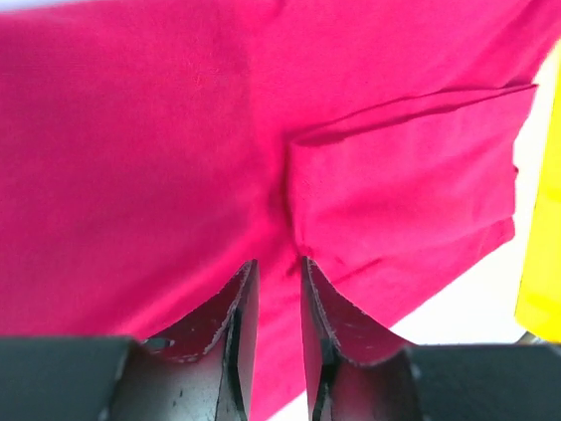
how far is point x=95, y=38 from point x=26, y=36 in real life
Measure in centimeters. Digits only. 1.7
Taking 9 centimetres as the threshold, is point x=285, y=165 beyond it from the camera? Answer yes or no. yes
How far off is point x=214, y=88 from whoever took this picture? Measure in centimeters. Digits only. 13.9
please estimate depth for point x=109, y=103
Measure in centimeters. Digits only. 12.1
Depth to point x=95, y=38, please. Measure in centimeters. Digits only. 11.4
